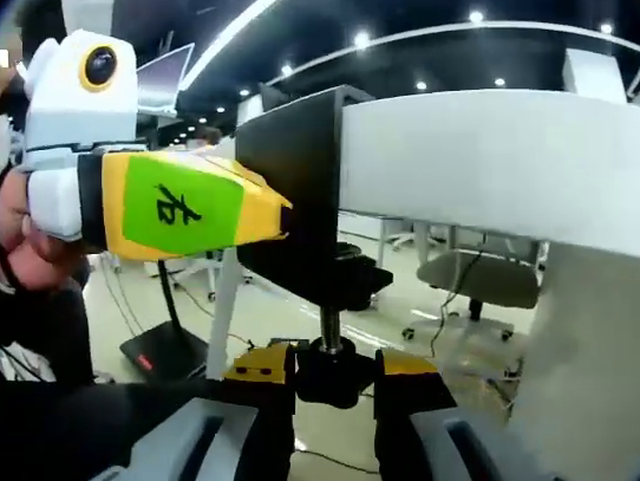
### Is the round black knob at pixel (331,370) nearer the camera than the white worktop at pixel (517,173), or is it the reverse?
white worktop

### i need the depth for the black clamp fixture at pixel (305,196)
Give it in centimetres. Number only.
6.0

### For the point at (155,278) and the threaded screw at pixel (328,326), whose distance to the camera is larger?
point at (155,278)

### I'd like the distance from the camera to the point at (334,20). Give it in centimetres. Number only.
224.9

### please estimate depth for the point at (287,59)
Give it in centimetres. Number only.
325.6

### What's the depth to the point at (498,336)? Give it in centimetres. Number only.
98.9

